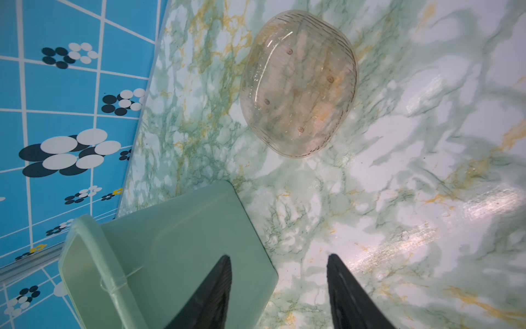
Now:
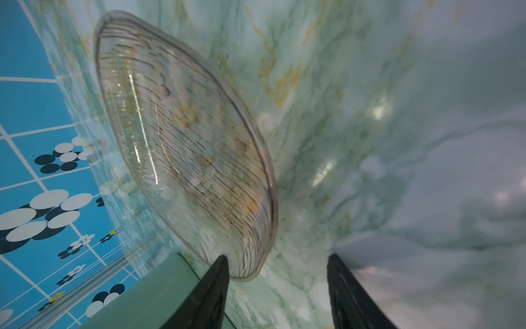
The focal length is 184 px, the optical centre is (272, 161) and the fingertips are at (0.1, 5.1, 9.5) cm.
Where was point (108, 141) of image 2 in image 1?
[197, 87]
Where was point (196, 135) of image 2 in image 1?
[299, 76]
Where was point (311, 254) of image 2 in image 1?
[353, 139]
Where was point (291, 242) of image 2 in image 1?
[342, 134]
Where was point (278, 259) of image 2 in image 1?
[329, 150]
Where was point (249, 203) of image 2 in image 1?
[323, 114]
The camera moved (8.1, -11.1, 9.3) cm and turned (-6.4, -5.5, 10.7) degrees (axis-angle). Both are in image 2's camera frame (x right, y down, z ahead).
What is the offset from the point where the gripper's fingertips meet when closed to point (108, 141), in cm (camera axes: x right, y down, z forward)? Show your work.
Match in image 1: (197, 87)
Lens distortion: small
With the camera's turn undone = (197, 87) rotated by (6.4, 5.5, -10.7) degrees = (200, 80)
Parallax in x = 200 - 108 = 92 px
Pixels from centre = 200 - 272 = -72 px
Depth = (focal length · move right - pixels from centre · move ahead) / parallax = (184 · 8.1 - (-72) · 9.3) / 92 = (1490.4 - (-669.6)) / 92 = 2160 / 92 = 23.5 cm
Right of the camera ≈ -21.2 cm
Down from the camera ≈ -2.4 cm
From the fingertips = (right, down, depth) - fingertips = (-21.2, -2.4, 23.5) - (0.1, 5.1, 9.5) = (-21.3, -7.5, 14.0) cm
Between the fingers? no
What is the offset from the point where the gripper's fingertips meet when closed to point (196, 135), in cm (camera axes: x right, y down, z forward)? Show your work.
Match in image 1: (299, 76)
Lens distortion: small
With the camera's turn undone = (299, 76) rotated by (6.4, 5.5, -10.7) degrees = (300, 42)
Parallax in x = 300 - 196 = 104 px
Pixels from centre = 300 - 272 = 28 px
Depth = (focal length · move right - pixels from centre · move ahead) / parallax = (184 · 8.1 - 28 · 9.3) / 104 = (1490.4 - 260.4) / 104 = 1230 / 104 = 11.8 cm
Right of the camera = (x - centre x) · depth / focal length = (196 - 272) · 11.8 / 184 = -4.9 cm
Down from the camera = (y - centre y) · depth / focal length = (135 - 161) · 11.8 / 184 = -1.7 cm
From the fingertips = (right, down, depth) - fingertips = (-4.9, -1.7, 11.8) - (0.1, 5.1, 9.5) = (-5.0, -6.8, 2.3) cm
Between the fingers? no
